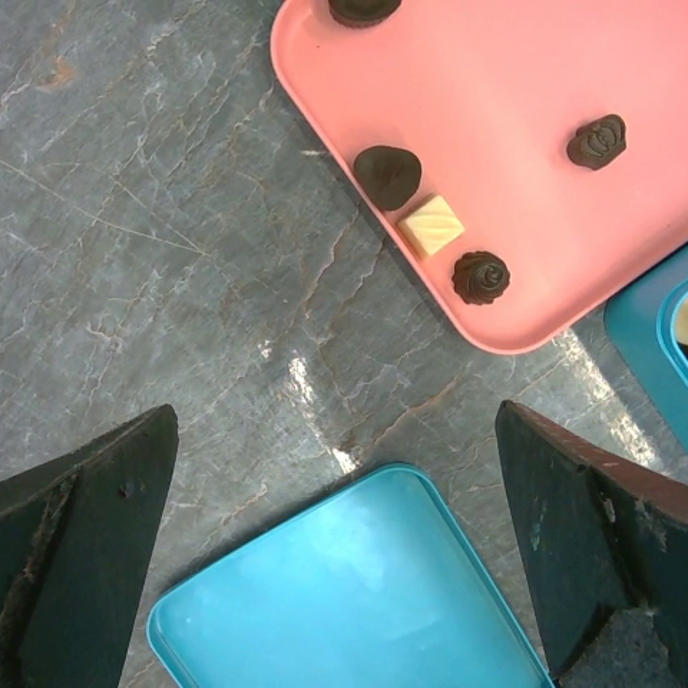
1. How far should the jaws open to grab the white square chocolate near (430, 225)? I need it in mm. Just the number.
26
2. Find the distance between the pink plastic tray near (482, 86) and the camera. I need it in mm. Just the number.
293
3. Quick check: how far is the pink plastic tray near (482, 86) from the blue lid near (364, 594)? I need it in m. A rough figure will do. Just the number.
0.29
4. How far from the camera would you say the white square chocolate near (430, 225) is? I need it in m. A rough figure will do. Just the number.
0.29
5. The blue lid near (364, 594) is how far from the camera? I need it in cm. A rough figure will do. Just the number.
32
